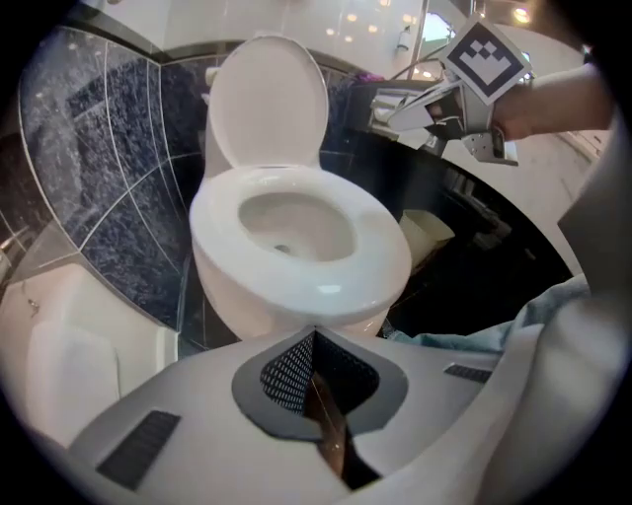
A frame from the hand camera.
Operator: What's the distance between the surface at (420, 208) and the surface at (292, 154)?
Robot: 73.3cm
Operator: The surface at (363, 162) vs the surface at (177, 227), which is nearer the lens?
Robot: the surface at (177, 227)
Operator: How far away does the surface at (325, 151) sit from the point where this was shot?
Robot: 70.3cm
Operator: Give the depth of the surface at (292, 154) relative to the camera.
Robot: 42.8cm
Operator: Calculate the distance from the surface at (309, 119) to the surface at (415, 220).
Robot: 65.9cm
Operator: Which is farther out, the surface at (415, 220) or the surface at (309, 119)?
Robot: the surface at (415, 220)
